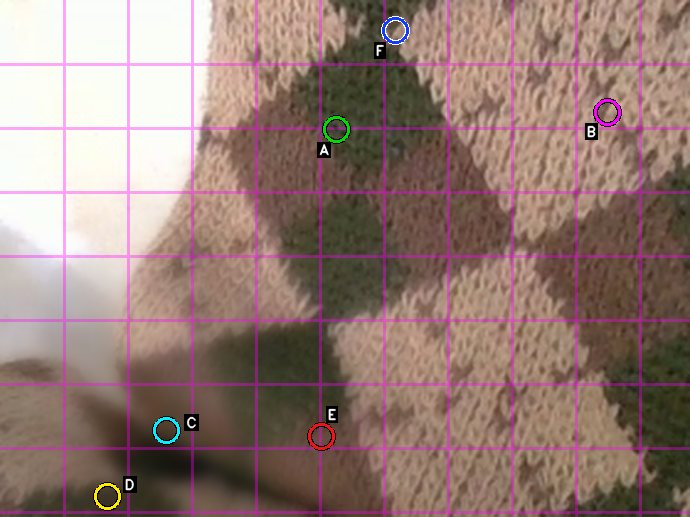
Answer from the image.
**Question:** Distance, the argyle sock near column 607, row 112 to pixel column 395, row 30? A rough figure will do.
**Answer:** Approximately 21 mm.

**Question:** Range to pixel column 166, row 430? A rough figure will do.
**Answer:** Approximately 106 mm.

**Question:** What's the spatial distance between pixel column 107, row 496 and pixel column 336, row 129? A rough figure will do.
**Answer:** Approximately 41 mm.

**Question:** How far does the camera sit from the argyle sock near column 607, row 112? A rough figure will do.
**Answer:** Approximately 77 mm.

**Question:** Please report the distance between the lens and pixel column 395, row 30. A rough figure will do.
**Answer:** Approximately 87 mm.

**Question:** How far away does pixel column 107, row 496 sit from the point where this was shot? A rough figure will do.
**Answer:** Approximately 94 mm.

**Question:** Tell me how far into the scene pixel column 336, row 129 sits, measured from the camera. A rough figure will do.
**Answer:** Approximately 93 mm.

